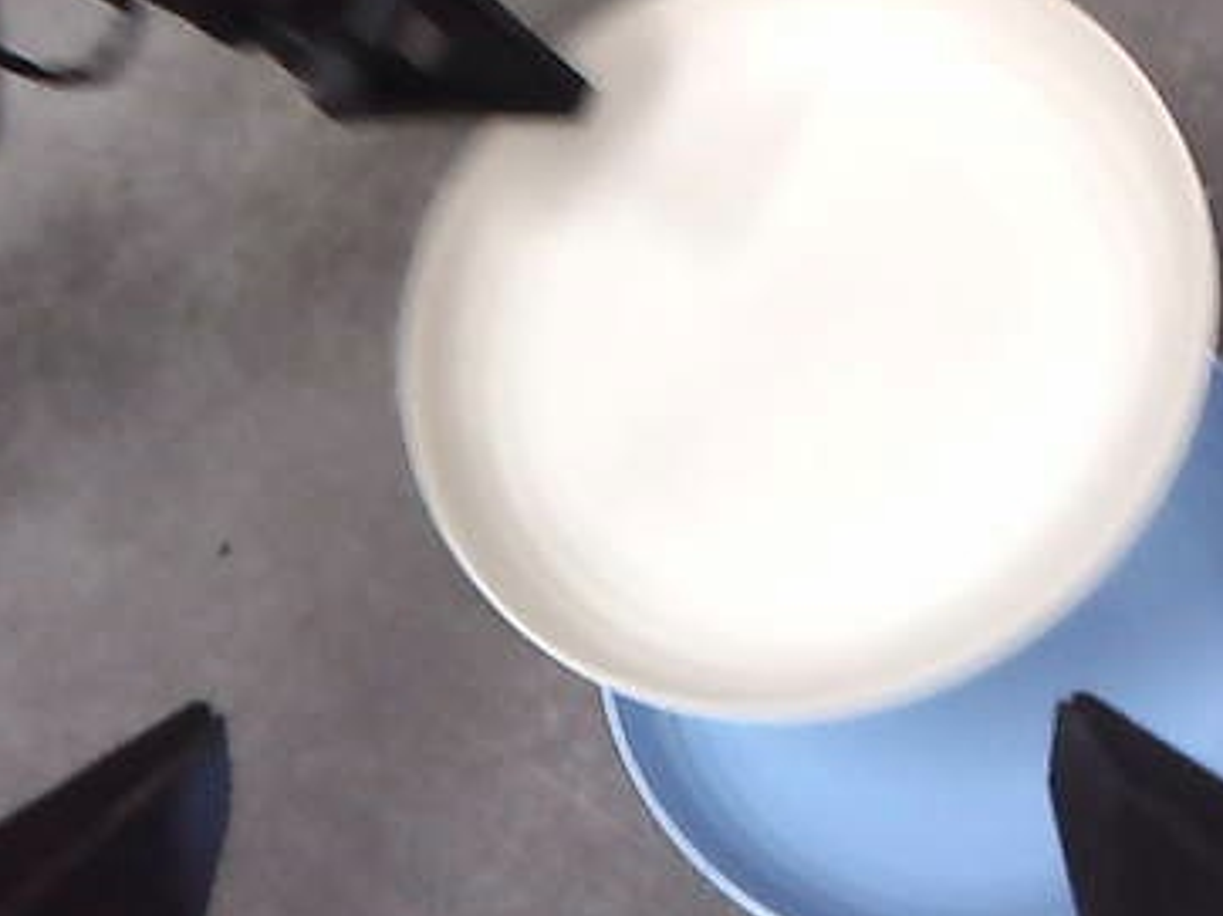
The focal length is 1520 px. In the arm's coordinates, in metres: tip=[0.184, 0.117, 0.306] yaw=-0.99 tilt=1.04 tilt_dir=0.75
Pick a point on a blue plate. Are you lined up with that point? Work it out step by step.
Blue plate: pixel (886, 836)
Going straight down, the gripper lands: below the image
Error right in the image ≈ -0.010 m
Error up in the image ≈ 0.094 m
Image right, in the arm's axes = (cos(yaw), sin(yaw)) = (cos(-0.99), sin(-0.99)) = (0.549, -0.836)
Image up, in the arm's axes = (-sin(yaw), cos(yaw)) = (0.836, 0.549)
Move = error right × image right + error up × image up = -0.010 × (0.549, -0.836) + 0.094 × (0.836, 0.549) = (0.073, 0.060) m
Goal = tip + move = (0.184, 0.117) + (0.073, 0.060) = (0.257, 0.177) m
Distance to move = √(0.073² + 0.060²) = 0.094 m
Lined up (within 0.02 m)? 0.094 ≥ 0.02, so no
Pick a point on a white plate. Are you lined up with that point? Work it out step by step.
White plate: pixel (809, 356)
Going straight down, the gripper lands: below the image
Error right in the image ≈ -0.008 m
Error up in the image ≈ 0.177 m
Image right, in the arm's axes = (cos(yaw), sin(yaw)) = (cos(-0.99), sin(-0.99)) = (0.549, -0.836)
Image up, in the arm's axes = (-sin(yaw), cos(yaw)) = (0.836, 0.549)
Move = error right × image right + error up × image up = -0.008 × (0.549, -0.836) + 0.177 × (0.836, 0.549) = (0.144, 0.104) m
Goal = tip + move = (0.184, 0.117) + (0.144, 0.104) = (0.328, 0.221) m
Distance to move = √(0.144² + 0.104²) = 0.178 m
Lined up (within 0.02 m)? 0.178 ≥ 0.02, so no
